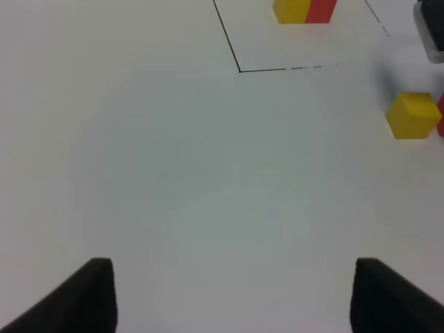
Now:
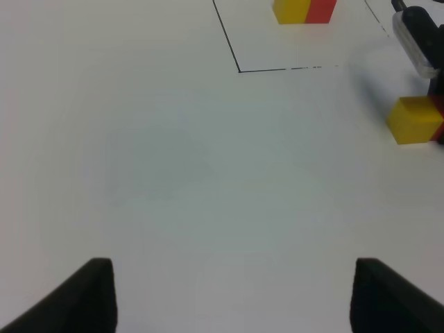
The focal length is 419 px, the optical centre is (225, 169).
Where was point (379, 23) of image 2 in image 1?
[380, 23]
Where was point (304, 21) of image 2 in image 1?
[305, 20]
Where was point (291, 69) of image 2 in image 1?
[292, 68]
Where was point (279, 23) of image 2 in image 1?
[280, 22]
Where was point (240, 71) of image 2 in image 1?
[240, 71]
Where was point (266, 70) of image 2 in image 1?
[266, 70]
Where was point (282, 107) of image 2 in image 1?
[283, 107]
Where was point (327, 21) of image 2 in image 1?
[328, 21]
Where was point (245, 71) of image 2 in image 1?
[245, 70]
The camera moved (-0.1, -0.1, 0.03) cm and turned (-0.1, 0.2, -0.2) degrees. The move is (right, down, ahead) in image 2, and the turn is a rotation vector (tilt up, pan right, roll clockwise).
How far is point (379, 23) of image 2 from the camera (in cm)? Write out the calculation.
In image 1: (380, 23)
Lens distortion: small
With the camera's turn undone = (380, 23) rotated by (0.1, -0.2, 0.2) degrees = (379, 23)
Shift in x = 379 - 379 = 0 px, too small to triangulate
Estimated depth: about 60.6 cm
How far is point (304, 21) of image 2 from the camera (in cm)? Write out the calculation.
In image 1: (305, 20)
Lens distortion: small
With the camera's turn undone = (305, 20) rotated by (0.1, -0.2, 0.2) degrees = (304, 20)
Shift in y = 20 - 21 = -1 px, too small to triangulate
Estimated depth: about 58.7 cm
